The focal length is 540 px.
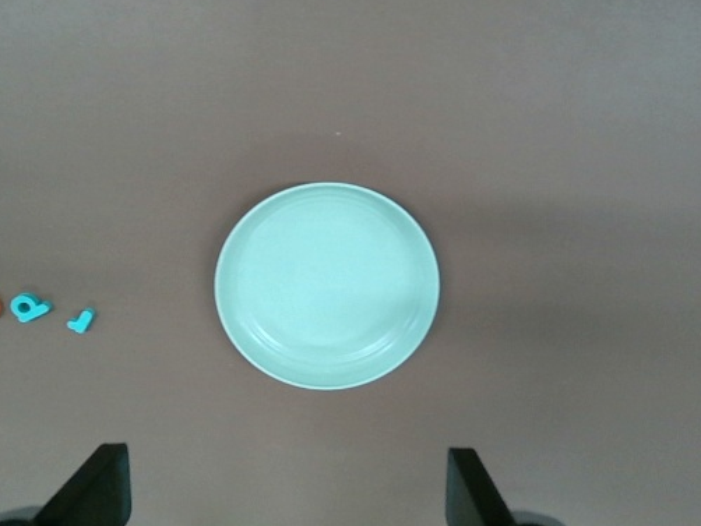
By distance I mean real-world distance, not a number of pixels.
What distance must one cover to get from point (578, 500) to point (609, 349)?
185 millimetres

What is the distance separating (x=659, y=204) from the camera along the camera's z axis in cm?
49.3

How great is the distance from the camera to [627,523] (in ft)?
2.008

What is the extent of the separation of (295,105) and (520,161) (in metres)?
0.199

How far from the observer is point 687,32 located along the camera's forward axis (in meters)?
0.448

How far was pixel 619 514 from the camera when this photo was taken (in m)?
0.607

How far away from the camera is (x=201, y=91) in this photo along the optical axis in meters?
0.442

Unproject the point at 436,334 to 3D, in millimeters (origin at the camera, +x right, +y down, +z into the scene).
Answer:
(82, 68, 524)

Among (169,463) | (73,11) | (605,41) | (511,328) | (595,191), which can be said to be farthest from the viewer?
(169,463)

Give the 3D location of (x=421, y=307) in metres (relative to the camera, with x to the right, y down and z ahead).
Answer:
(0.064, 0.041, 0.496)

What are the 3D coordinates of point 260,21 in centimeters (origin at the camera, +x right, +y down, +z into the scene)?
(-7.2, -19.3, 42.7)

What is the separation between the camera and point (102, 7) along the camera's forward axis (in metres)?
0.417

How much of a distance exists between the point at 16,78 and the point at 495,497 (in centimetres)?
48.2

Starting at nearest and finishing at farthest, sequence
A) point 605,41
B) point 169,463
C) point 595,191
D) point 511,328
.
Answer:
point 605,41
point 595,191
point 511,328
point 169,463

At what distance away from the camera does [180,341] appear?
20.29 inches

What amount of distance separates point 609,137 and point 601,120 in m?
0.017

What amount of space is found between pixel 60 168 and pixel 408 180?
0.992 ft

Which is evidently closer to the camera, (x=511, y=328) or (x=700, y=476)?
(x=511, y=328)

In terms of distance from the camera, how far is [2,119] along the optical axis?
440 millimetres

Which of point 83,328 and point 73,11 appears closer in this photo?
point 73,11

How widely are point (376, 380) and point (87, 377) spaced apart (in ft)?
0.941

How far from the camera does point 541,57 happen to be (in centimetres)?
44.8

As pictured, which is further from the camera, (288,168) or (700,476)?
(700,476)
